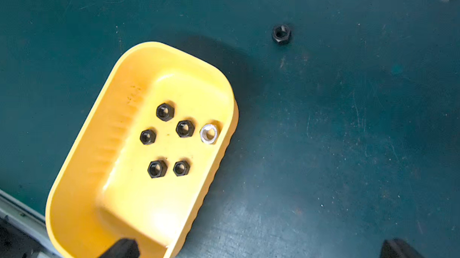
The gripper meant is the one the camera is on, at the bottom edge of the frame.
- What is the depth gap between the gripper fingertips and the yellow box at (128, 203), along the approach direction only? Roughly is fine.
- 19 cm.
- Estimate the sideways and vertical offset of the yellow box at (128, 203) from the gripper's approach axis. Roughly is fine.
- Left 17 cm, down 16 cm.
